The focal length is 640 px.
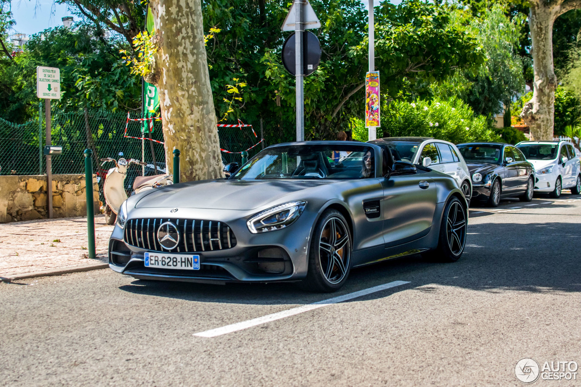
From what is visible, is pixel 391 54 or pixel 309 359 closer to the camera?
pixel 309 359

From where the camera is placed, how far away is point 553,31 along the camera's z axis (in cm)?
5341

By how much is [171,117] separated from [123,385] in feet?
23.8

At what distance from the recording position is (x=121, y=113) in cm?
1338

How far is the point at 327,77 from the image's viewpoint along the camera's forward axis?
16.8 meters

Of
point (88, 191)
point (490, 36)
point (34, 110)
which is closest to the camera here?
point (88, 191)

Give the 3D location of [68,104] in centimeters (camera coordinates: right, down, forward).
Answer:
(-559, -224, 1608)

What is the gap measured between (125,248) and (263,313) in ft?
5.10

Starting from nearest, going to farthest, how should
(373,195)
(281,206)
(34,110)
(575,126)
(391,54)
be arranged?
1. (281,206)
2. (373,195)
3. (391,54)
4. (34,110)
5. (575,126)

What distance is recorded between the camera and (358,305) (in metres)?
5.20

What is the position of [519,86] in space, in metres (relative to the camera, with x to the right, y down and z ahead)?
(14.95, -6.99, 41.81)

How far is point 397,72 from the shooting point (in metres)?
19.0

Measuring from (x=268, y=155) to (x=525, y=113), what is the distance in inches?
1094

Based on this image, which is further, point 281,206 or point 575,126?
point 575,126

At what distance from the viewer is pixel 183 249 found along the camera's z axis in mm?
5234

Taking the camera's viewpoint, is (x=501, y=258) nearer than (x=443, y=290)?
No

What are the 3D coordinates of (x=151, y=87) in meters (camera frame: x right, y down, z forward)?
(-2.98, -2.27, 13.75)

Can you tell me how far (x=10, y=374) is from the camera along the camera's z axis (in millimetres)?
3514

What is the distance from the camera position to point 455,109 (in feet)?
89.0

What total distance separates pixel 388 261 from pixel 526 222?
19.2 ft

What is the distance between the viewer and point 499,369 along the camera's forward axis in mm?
3676

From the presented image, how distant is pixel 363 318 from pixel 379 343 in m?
0.61

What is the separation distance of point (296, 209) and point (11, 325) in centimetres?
232
